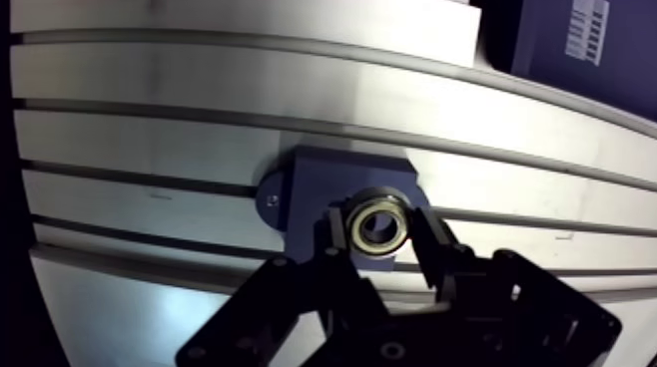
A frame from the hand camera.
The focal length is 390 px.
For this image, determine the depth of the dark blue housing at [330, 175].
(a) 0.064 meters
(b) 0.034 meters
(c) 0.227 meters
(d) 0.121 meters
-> c
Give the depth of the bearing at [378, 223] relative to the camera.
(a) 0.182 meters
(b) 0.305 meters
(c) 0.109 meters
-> a
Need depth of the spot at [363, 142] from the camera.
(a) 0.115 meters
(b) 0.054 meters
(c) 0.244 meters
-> c
